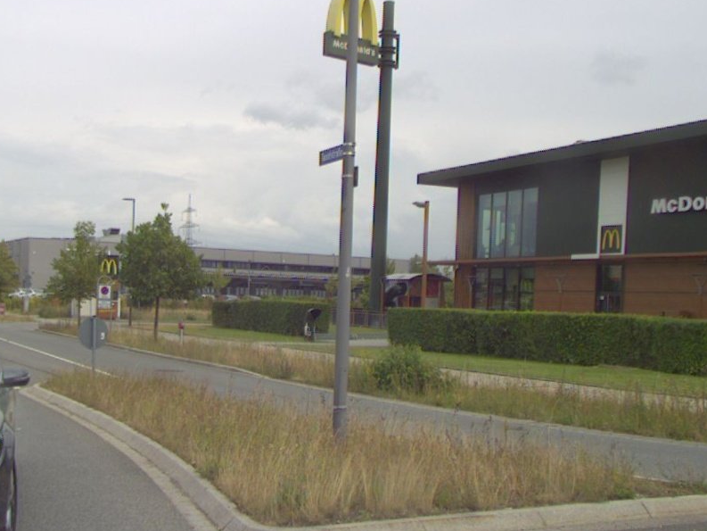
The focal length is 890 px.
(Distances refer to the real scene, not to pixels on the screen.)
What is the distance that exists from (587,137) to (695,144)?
4.79m

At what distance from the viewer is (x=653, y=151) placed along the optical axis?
1737 inches

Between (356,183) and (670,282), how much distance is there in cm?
3649

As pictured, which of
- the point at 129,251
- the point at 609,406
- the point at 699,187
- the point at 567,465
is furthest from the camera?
the point at 699,187

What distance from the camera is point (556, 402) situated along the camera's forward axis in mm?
16934

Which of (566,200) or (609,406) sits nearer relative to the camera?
(609,406)

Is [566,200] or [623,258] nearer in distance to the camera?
[623,258]

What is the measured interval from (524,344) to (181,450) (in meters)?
22.1

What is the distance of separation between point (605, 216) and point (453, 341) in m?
16.9

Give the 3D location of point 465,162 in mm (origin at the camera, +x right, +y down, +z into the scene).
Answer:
(6134, -5560, 52886)

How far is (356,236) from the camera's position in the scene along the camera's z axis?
9234 millimetres

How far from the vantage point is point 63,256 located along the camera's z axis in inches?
1680

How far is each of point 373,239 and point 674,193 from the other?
1943 centimetres

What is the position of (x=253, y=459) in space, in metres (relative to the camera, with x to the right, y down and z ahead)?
(-0.85, 1.57, 7.38)

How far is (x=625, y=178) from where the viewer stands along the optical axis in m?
45.6

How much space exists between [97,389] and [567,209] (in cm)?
3869

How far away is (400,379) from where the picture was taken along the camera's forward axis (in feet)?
61.6

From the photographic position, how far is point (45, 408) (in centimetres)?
1272

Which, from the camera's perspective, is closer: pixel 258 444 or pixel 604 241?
pixel 258 444

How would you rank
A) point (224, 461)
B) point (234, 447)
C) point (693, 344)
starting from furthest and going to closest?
point (693, 344)
point (234, 447)
point (224, 461)

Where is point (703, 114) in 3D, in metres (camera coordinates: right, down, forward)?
(14.13, -5.87, 39.93)

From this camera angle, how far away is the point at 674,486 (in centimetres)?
791

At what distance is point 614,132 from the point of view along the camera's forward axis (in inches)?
1722
